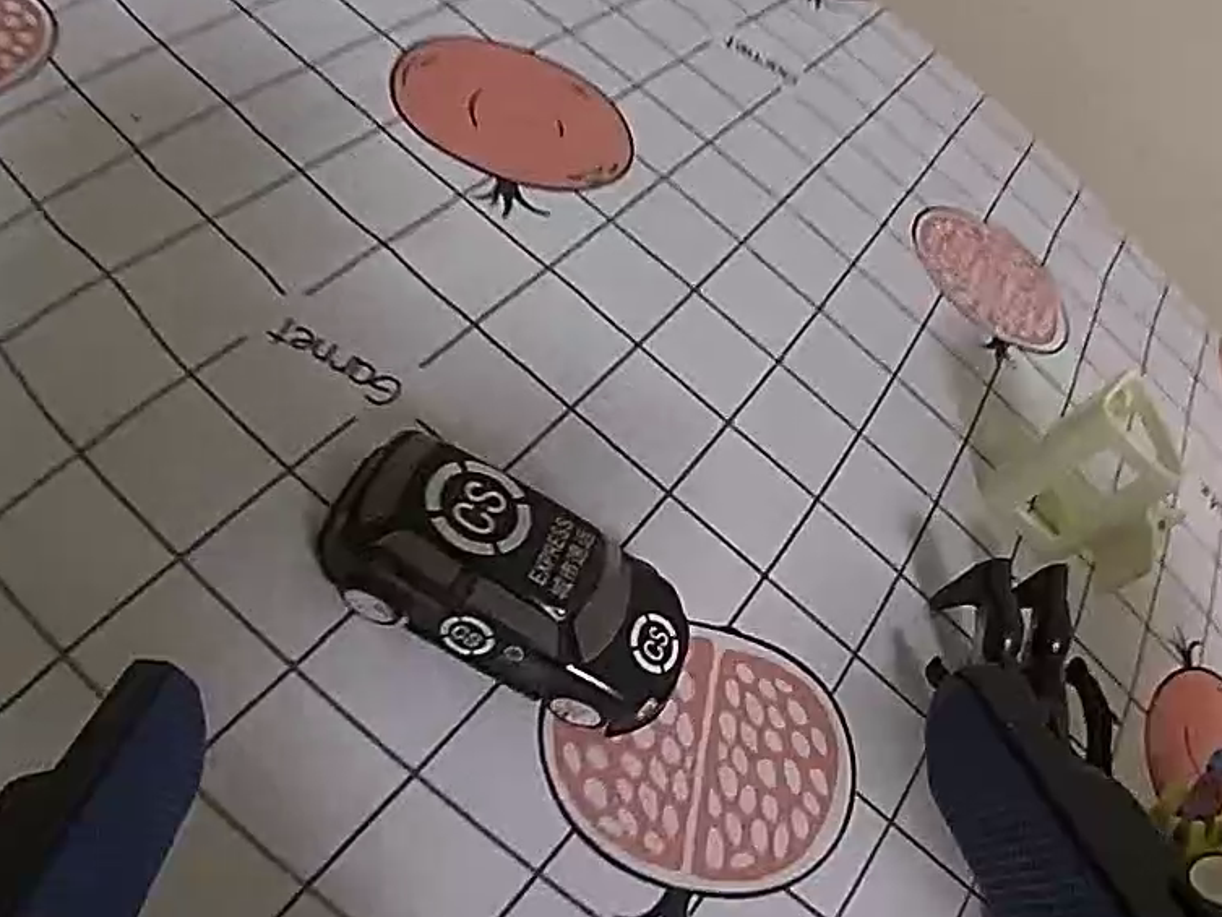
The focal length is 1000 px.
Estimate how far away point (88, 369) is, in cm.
18.5
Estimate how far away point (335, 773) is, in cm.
16.4
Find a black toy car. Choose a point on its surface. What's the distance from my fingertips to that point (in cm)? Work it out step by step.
Where the fingertips would meet: at (555, 663), depth ≈ 13.1 cm
Black toy car: at (442, 546), depth ≈ 16.6 cm
Ahead = object depth - fingertip depth = 16.6 - 13.1 = 3.5 cm
Right of the fingertips ≈ -1.9 cm
Down from the fingertips ≈ -1.1 cm
Distance = √(ahead² + right² + down²) = √(3.5² + (-1.9)² + (-1.1)²) = 4.1 cm
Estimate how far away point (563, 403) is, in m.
0.226
